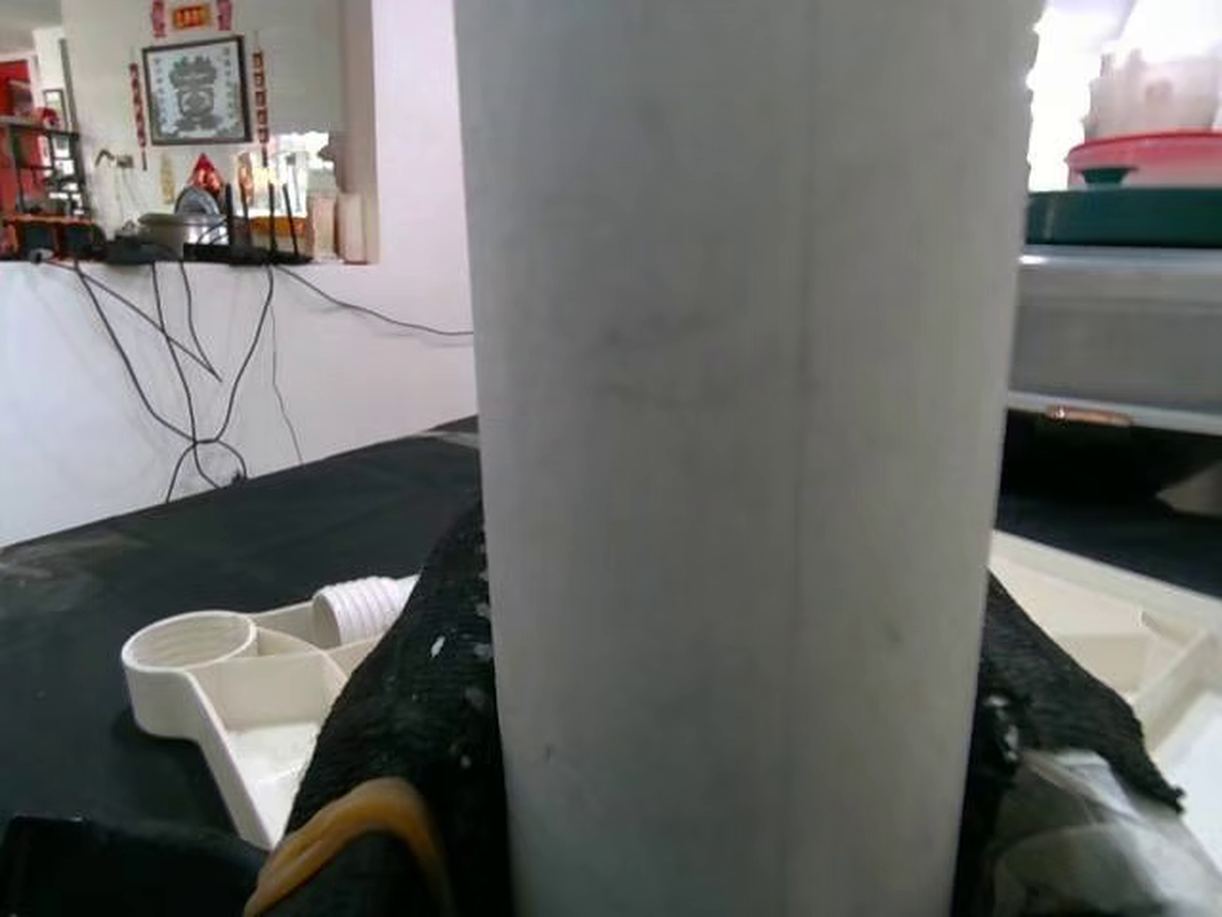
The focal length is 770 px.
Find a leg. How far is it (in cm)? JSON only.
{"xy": [745, 438], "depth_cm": 5.5}
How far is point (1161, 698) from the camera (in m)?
0.362
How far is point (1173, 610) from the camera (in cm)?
43.0
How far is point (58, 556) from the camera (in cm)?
49.5
